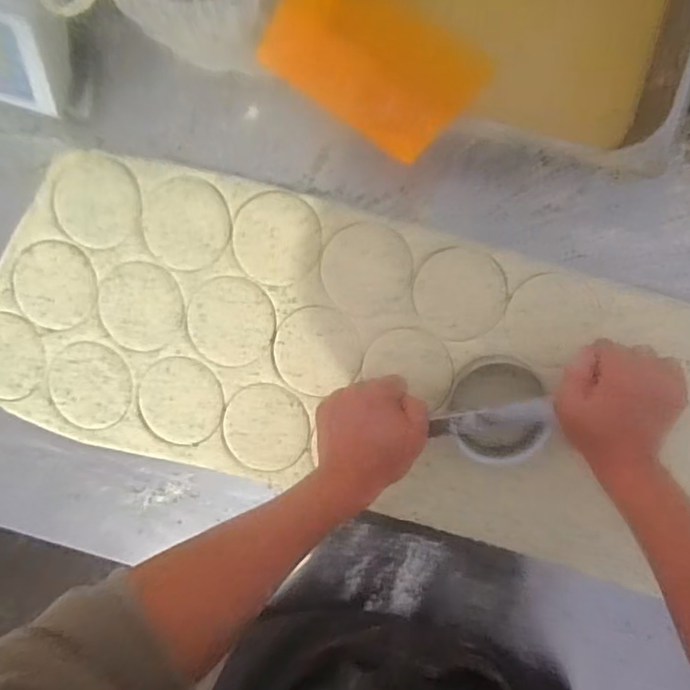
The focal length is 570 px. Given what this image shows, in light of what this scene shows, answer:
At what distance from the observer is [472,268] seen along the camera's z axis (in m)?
0.595

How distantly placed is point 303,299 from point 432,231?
0.513 feet

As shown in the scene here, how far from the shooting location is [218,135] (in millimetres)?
650

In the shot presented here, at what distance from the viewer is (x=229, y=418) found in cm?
66.3

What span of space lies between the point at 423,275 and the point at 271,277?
0.535 ft

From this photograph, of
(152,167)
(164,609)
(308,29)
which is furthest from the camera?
(152,167)

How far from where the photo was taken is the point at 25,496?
0.709m

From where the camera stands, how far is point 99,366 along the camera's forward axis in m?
0.683

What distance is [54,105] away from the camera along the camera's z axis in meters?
0.647

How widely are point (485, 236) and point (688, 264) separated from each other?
21.2 centimetres

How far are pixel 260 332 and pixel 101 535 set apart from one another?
308mm

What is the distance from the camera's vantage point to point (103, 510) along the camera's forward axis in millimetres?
710

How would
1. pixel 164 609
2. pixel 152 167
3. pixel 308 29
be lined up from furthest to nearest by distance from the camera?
pixel 152 167 → pixel 308 29 → pixel 164 609

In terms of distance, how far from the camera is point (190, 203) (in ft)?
2.125

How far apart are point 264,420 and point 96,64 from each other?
1.438 feet

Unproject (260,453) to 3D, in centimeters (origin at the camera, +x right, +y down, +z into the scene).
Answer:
(-9.1, 12.3, 66.6)

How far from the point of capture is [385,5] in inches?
19.83

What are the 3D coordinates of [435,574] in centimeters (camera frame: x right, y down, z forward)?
(10.6, 26.1, 64.7)

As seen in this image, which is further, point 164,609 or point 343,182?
point 343,182

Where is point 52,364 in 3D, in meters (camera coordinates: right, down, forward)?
(-0.323, 0.022, 0.692)

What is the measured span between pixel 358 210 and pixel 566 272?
0.228 meters

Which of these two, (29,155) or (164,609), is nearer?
(164,609)
